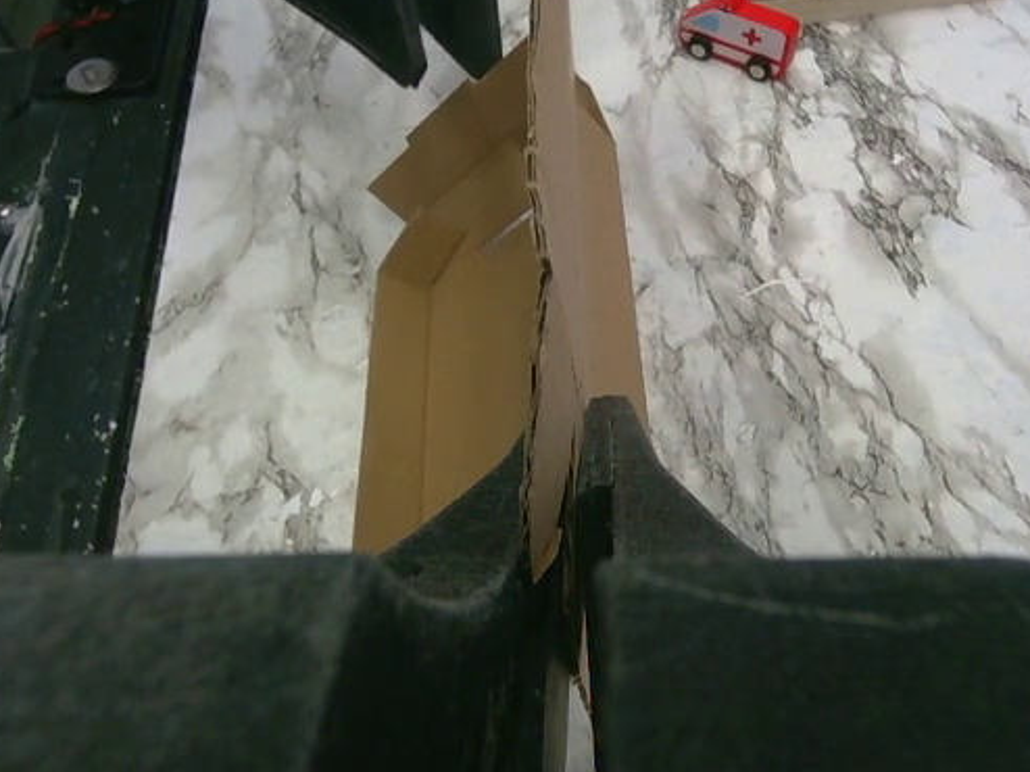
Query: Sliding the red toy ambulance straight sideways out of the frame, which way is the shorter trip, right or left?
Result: Right.
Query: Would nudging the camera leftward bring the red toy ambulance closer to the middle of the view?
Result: No.
